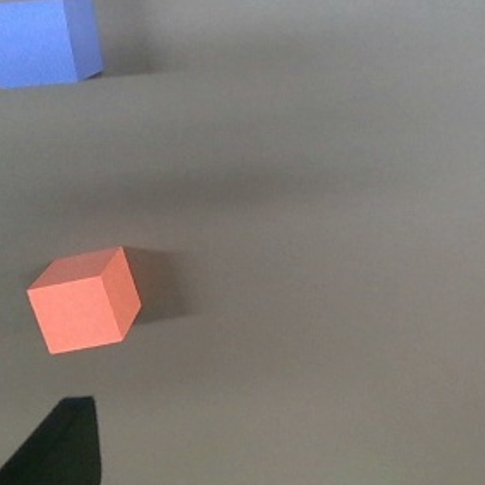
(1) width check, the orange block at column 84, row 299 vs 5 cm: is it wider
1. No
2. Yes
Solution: 2
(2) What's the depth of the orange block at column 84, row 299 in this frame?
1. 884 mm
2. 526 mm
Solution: 2
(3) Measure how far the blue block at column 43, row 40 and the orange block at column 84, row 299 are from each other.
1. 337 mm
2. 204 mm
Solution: 2
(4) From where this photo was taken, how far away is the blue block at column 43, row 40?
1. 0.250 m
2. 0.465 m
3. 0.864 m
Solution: 2
